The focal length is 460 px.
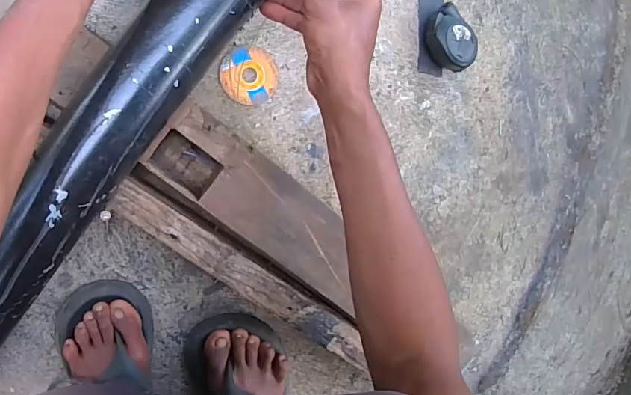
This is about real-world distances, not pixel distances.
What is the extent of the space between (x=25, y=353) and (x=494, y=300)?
0.609 meters

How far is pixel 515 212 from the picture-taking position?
58.6 centimetres

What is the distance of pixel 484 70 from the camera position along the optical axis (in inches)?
20.88

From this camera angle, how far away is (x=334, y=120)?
34.5 centimetres

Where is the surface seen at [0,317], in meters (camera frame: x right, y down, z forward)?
(-0.249, 0.101, 0.299)

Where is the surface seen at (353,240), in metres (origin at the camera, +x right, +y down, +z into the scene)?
(0.031, 0.033, 0.363)

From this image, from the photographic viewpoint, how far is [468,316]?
0.596 meters

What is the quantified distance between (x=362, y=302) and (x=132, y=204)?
8.52 inches

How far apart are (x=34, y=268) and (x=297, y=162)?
0.281 metres

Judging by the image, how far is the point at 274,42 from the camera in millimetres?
448

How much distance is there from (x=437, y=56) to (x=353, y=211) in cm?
23.7

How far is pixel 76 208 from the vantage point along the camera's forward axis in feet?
1.007

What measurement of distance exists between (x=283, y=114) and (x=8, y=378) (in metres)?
0.440

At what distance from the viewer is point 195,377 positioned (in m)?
0.470

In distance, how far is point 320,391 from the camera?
555 mm

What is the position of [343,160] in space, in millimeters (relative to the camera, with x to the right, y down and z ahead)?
(22, -27, 350)

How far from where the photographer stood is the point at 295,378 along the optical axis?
534 mm

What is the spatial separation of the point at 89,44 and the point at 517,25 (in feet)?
1.679
